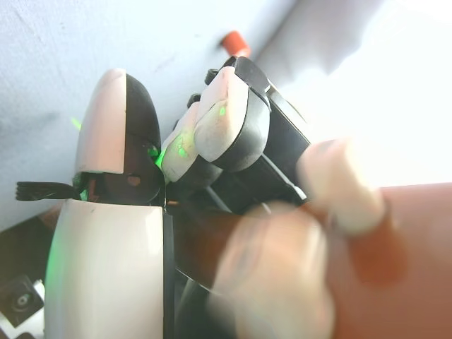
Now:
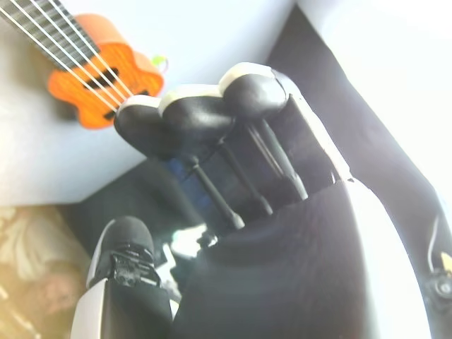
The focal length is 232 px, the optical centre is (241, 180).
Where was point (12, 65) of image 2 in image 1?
out of view
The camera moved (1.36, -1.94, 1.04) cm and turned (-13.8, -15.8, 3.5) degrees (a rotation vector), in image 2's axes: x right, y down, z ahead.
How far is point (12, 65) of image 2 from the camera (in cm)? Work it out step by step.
In image 1: out of view, so can't triangulate
Estimated depth ≈ 19.2 cm
